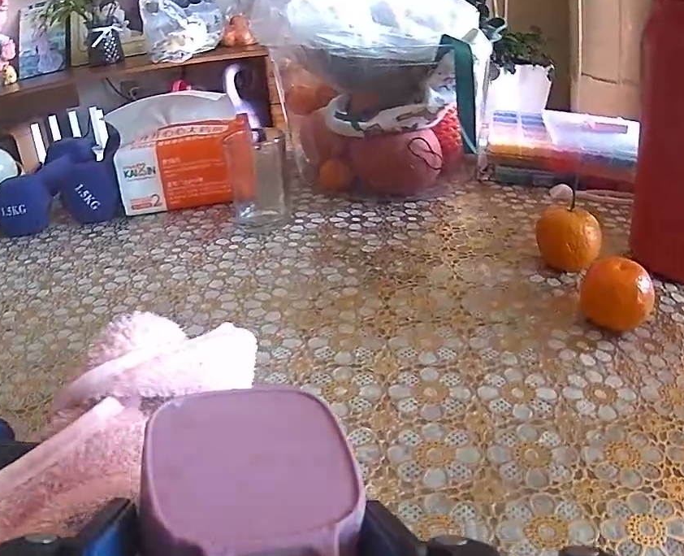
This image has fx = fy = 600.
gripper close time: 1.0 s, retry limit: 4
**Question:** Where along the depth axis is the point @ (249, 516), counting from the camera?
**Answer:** approximately 10.7 centimetres

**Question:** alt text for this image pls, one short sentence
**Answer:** A table with a flower-patterned cover holding fruit, a pink towel, dumbbells and other household items.

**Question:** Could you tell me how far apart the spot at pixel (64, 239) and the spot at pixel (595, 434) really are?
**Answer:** approximately 48.3 centimetres

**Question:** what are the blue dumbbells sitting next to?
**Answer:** the orange and white tissue pack

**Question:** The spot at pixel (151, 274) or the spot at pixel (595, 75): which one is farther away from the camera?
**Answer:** the spot at pixel (595, 75)

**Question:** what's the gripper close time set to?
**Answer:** 1.0 s

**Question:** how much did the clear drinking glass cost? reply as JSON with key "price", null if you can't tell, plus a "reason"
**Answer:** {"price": null, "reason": "can't tell the price from a photo"}

